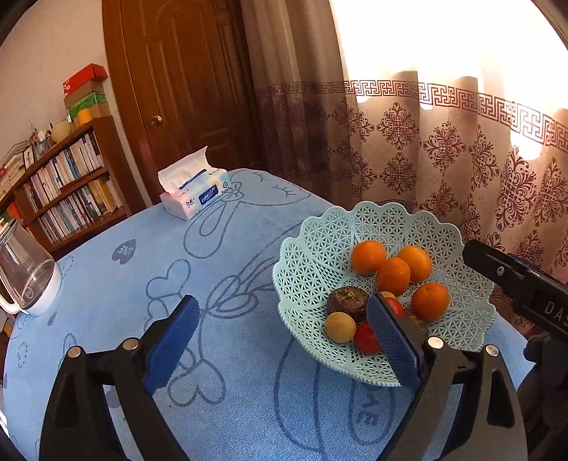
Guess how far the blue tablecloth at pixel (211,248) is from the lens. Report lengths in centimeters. Around 32.4 centimeters.
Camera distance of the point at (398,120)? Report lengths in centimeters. It's about 55.8 centimeters away.
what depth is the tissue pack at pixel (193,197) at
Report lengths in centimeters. The tissue pack at pixel (193,197) sits about 40.1 centimeters away.
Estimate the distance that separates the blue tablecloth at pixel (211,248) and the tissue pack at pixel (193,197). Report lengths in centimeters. 13.4 centimeters or so.
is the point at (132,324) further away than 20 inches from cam Nope.
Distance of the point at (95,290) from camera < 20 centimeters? Nope.
